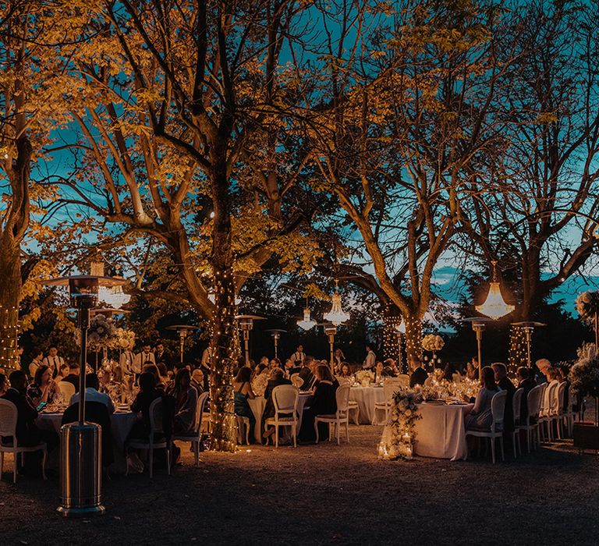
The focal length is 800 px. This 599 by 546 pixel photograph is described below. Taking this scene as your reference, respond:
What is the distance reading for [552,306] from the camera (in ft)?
118

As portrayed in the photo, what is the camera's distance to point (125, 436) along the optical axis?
10.6 metres

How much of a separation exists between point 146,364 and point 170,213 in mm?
5562

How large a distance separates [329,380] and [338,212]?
65.5 ft

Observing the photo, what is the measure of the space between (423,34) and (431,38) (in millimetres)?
369

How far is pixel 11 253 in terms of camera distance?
53.3 ft

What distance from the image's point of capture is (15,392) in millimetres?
10289

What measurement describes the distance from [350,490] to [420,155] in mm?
10460

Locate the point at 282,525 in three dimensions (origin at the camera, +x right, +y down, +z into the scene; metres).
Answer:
(-0.16, 2.34, 7.39)

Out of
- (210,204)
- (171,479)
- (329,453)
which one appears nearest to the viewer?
(171,479)

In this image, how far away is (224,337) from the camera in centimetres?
1287

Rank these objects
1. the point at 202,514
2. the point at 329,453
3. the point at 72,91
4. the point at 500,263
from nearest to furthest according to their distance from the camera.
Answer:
the point at 202,514, the point at 329,453, the point at 72,91, the point at 500,263

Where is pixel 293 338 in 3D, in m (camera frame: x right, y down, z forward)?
(-0.27, 3.06, 36.91)

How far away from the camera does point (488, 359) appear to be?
33.6 m

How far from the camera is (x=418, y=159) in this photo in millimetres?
17750

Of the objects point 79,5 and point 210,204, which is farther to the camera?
point 210,204

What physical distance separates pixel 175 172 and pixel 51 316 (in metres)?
11.3

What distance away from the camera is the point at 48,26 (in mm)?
15672

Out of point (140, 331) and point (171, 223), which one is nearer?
point (171, 223)

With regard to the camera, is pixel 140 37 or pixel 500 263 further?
pixel 500 263

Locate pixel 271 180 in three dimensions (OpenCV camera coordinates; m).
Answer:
(-0.76, -2.46, 21.22)

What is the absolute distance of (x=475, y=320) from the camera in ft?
48.6

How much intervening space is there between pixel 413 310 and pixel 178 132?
743 cm
